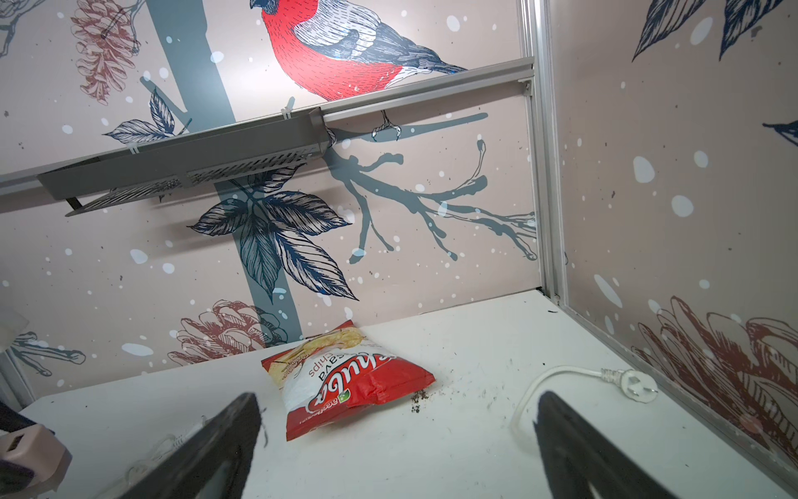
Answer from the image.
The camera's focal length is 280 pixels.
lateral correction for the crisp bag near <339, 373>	Left.
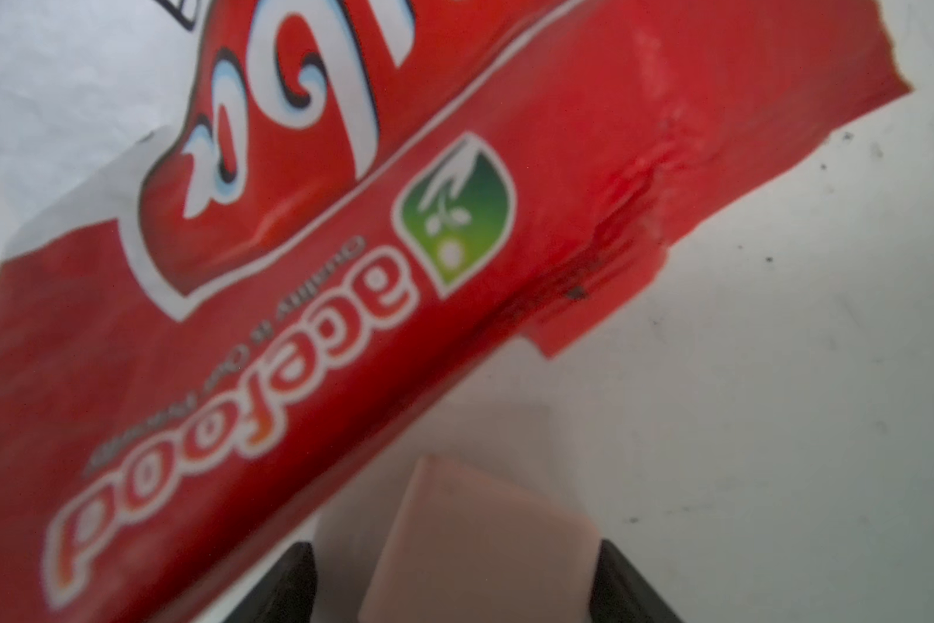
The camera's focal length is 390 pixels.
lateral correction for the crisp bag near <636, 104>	Right.
